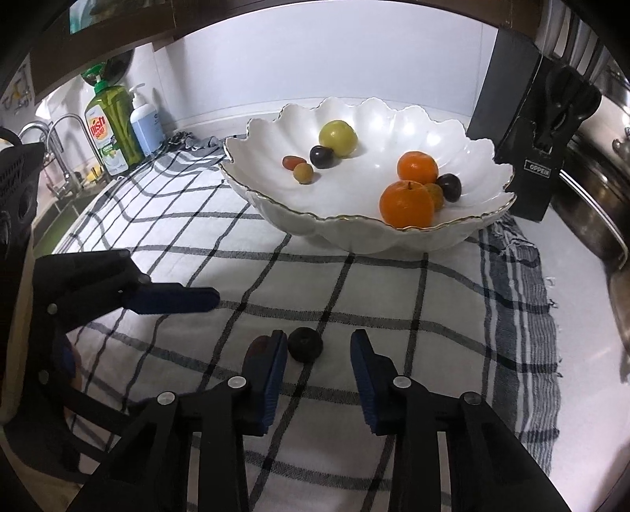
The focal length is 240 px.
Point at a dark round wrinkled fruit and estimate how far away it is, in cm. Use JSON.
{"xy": [305, 344], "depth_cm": 14.0}
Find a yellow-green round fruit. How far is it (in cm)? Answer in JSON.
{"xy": [338, 138], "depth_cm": 25.5}
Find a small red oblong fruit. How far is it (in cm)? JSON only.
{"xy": [294, 162], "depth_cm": 25.6}
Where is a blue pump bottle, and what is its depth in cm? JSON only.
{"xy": [146, 122], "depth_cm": 32.6}
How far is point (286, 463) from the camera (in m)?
0.10
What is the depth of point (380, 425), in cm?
6.5
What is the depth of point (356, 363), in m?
0.10
